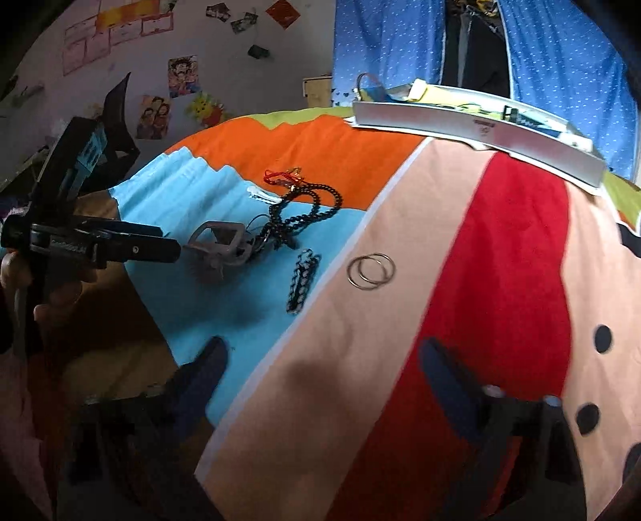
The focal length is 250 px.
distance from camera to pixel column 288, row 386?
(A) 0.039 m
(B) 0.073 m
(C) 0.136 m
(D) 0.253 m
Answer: (C) 0.136 m
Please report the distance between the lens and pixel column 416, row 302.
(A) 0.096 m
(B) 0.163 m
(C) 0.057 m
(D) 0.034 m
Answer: (B) 0.163 m
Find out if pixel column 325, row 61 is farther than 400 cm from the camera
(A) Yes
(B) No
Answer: (B) No
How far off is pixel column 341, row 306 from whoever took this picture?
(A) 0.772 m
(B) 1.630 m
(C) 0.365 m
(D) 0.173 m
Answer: (D) 0.173 m
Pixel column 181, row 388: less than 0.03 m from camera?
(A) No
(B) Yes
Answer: (A) No
